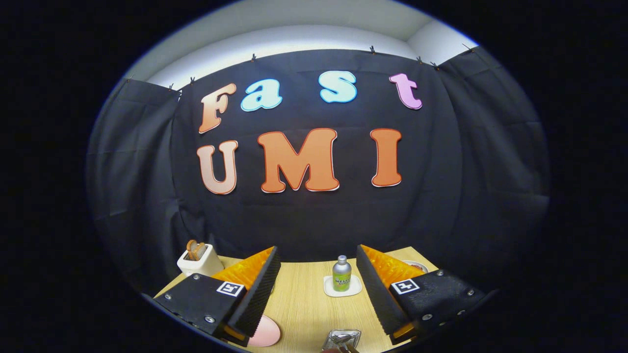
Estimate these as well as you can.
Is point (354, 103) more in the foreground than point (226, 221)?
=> yes
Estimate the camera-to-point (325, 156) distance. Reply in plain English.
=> Looks like 71.6 centimetres.
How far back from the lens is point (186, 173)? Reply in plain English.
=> Close to 77.9 centimetres.
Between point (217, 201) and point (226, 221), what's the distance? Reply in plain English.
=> ~14.8 centimetres
